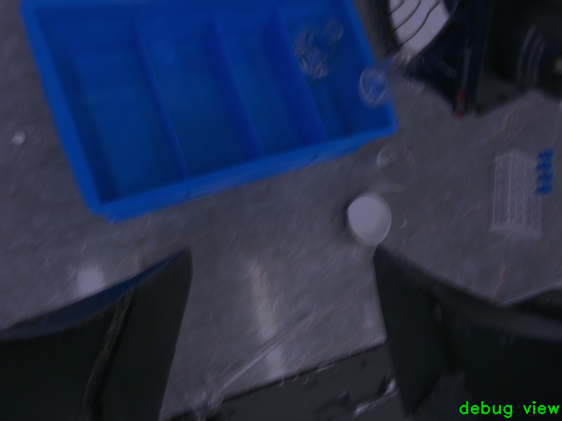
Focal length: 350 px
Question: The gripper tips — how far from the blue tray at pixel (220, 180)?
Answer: 0.189 m

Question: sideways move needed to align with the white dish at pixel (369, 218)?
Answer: right 0.114 m

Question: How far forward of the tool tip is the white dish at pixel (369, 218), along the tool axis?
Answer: 0.206 m

